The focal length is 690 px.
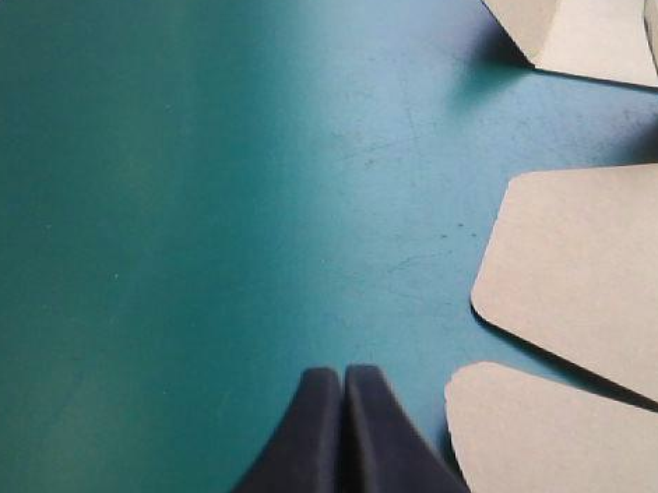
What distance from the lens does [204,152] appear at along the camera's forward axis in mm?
449

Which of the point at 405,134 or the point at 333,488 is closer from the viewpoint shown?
the point at 333,488

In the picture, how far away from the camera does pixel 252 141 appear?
456mm

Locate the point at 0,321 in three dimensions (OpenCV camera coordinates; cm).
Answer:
(-16.3, 3.7, 34.8)

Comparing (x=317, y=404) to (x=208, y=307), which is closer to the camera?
(x=317, y=404)

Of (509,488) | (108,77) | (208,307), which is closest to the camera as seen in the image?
(509,488)

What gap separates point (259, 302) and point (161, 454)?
90 mm

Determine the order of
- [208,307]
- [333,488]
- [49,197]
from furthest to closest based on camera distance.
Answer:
[49,197] > [208,307] > [333,488]

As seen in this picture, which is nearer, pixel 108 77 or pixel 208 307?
pixel 208 307

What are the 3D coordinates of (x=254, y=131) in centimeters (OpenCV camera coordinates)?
(-5.0, -7.7, 46.4)

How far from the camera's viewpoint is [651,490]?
0.271 metres

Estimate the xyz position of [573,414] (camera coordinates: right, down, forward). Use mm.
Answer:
(105, 72, 297)

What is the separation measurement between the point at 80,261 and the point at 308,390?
0.303 m

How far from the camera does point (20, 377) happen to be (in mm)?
324

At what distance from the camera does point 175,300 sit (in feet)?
1.163

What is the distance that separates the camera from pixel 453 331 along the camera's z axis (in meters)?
0.333

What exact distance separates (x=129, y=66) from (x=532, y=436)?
40.4cm

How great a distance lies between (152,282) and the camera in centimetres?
36.5

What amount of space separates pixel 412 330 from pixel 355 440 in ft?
0.806

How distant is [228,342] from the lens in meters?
0.334

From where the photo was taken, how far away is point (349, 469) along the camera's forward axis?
9.7 cm

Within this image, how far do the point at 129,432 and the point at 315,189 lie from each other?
7.13 inches

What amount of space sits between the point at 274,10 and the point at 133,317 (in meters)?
0.350
